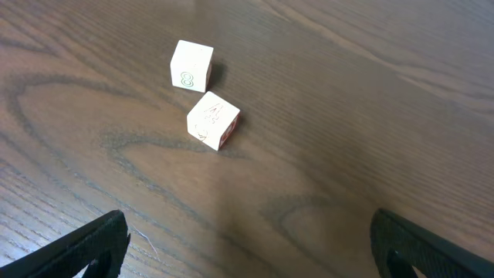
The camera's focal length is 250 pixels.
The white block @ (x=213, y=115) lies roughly one hundred eight millimetres from the fingertips.
